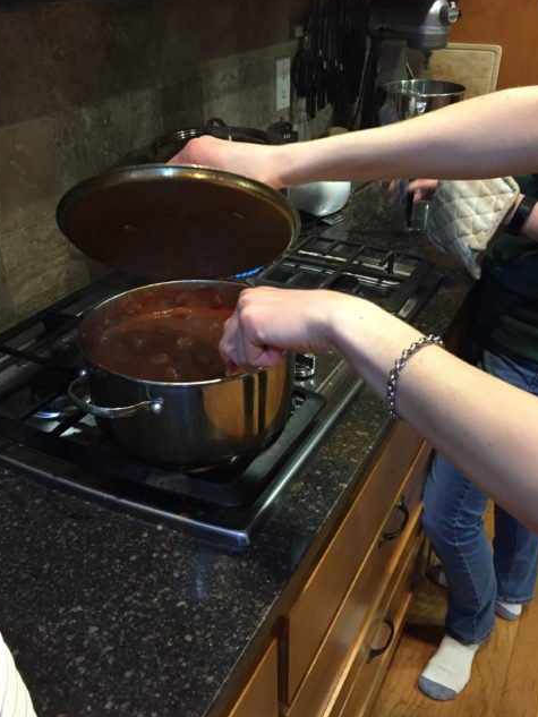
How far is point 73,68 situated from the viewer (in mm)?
1044

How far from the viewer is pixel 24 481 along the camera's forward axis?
782 mm

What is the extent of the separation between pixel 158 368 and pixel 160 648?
0.33 metres

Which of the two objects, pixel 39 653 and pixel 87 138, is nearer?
pixel 39 653

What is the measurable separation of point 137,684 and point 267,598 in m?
0.14

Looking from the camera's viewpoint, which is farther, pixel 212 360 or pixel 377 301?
pixel 377 301

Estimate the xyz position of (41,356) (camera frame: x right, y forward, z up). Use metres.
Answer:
(-0.33, 0.98, 0.00)

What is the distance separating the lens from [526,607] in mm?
1708

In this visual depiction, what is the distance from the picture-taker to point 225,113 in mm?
1461

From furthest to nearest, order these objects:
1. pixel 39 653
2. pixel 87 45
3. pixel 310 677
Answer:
pixel 87 45 → pixel 310 677 → pixel 39 653

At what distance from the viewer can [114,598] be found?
63 cm

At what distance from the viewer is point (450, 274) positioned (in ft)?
4.32

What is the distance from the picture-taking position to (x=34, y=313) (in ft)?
3.60

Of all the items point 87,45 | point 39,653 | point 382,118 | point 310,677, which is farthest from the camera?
point 382,118

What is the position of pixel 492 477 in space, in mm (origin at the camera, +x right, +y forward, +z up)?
(180, 539, -96)

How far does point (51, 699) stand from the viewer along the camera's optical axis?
0.54 meters

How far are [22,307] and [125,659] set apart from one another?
661mm

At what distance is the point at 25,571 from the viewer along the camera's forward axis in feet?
2.18

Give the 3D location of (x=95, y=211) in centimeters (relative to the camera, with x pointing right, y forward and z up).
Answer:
(-22, 84, 18)

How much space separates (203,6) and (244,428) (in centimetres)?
93

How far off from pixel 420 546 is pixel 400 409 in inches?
42.2

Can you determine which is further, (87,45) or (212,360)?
(87,45)

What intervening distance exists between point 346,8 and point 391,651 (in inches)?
64.6
